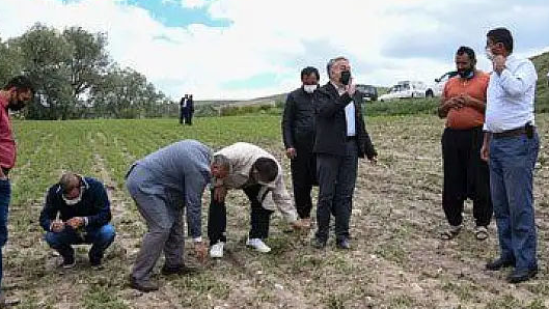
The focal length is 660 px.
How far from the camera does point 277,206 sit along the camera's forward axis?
6290mm

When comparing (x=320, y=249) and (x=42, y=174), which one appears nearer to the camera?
(x=320, y=249)

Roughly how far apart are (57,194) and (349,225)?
299 cm

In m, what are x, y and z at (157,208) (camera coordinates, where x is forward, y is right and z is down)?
(5.57, -0.98, 0.46)

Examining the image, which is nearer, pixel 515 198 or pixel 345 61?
pixel 515 198

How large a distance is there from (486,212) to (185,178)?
3.13m

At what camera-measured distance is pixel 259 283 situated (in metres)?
5.50

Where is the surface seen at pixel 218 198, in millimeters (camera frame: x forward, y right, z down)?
(5981, -505, 399)

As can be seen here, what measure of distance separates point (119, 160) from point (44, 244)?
843 cm

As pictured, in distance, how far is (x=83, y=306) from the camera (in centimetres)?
515

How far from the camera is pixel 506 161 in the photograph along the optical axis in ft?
17.2

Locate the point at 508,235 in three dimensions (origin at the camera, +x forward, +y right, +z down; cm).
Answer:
(553, 199, 69)

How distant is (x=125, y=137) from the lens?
23.5 meters

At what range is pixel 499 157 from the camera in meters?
5.32

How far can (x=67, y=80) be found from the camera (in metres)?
68.6

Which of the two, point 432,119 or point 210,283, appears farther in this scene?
point 432,119

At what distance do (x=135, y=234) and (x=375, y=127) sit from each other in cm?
1513

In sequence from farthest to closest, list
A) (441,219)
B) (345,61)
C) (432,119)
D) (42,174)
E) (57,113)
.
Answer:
(57,113) → (432,119) → (42,174) → (441,219) → (345,61)

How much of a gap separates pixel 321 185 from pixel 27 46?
6725cm

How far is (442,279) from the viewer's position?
209 inches

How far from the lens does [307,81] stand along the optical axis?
23.1ft

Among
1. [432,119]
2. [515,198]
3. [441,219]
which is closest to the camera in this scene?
[515,198]

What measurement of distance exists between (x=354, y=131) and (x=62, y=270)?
121 inches
